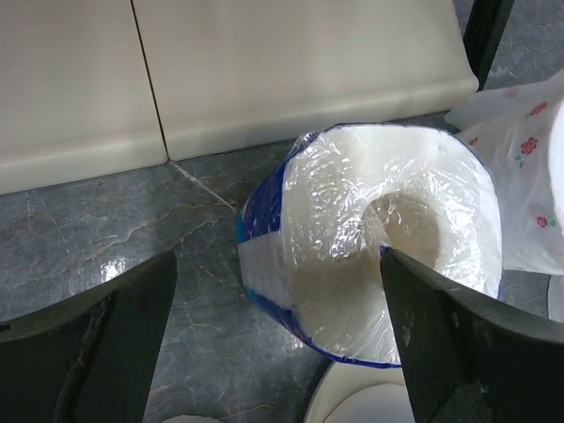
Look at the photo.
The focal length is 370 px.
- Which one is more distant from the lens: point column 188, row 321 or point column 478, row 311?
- point column 188, row 321
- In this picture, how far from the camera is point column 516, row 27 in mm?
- roughly 325 millimetres
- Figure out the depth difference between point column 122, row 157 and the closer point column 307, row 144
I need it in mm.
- roughly 69 millimetres
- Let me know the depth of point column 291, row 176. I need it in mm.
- roughly 143 millimetres
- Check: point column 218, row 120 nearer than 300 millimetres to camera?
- yes
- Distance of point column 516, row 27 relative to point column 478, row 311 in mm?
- roughly 345 millimetres
